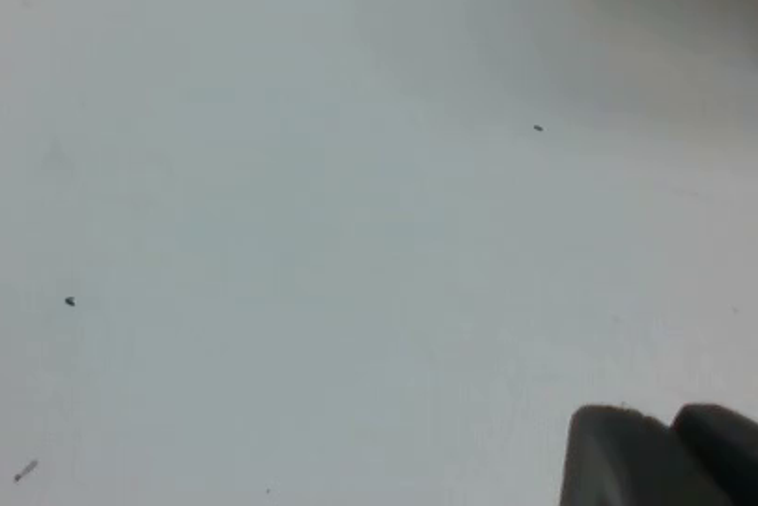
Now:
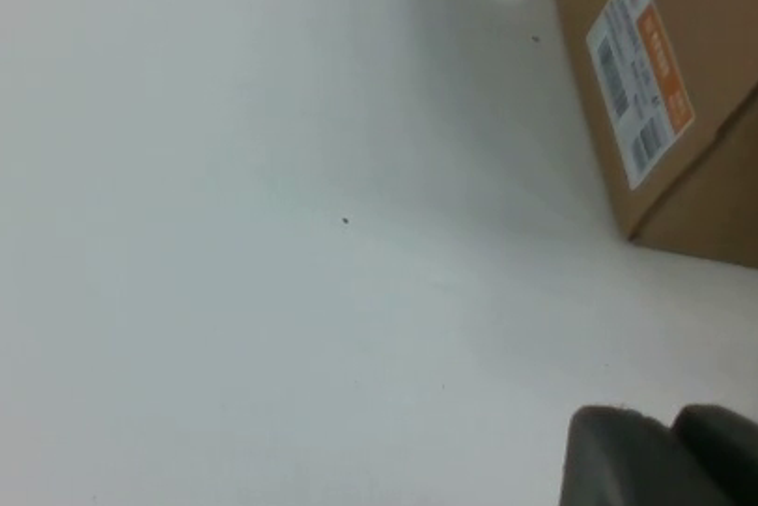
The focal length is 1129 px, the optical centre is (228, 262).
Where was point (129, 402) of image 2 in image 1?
[290, 360]
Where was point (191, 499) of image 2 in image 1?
[405, 481]
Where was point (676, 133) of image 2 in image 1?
out of view
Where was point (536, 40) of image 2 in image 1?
out of view
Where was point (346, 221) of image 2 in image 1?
[533, 129]
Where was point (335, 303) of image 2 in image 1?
[545, 221]
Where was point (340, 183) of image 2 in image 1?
[514, 90]
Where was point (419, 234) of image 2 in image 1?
[633, 137]
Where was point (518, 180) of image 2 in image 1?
[739, 72]
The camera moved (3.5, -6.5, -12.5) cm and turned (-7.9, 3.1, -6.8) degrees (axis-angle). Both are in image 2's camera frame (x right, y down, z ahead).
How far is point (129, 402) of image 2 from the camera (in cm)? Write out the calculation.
In image 1: (290, 360)
Lens distortion: small
With the camera's turn undone = (290, 360) rotated by (7.9, -3.1, 6.8) degrees = (226, 207)
Disparity in y = 207 − 402 = -195 px
Pixels from centre = 207 − 262 = -55 px
Depth = (focal length × move down − pixels from centre × move ahead) / disparity = (1129 × (-6.5) − (-55) × (-12.5)) / (-195) = (-7338.5 − 687.5) / (-195) = -8026 / (-195) = 41.2 cm
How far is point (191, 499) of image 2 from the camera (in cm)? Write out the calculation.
In image 1: (405, 481)
Lens distortion: small
With the camera's turn undone = (405, 481) rotated by (7.9, -3.1, 6.8) degrees = (323, 337)
Disparity in y = 337 − 499 = -162 px
Pixels from centre = 337 − 262 = 75 px
Depth = (focal length × move down − pixels from centre × move ahead) / disparity = (1129 × (-6.5) − 75 × (-12.5)) / (-162) = (-7338.5 − (-937.5)) / (-162) = -6401 / (-162) = 39.5 cm
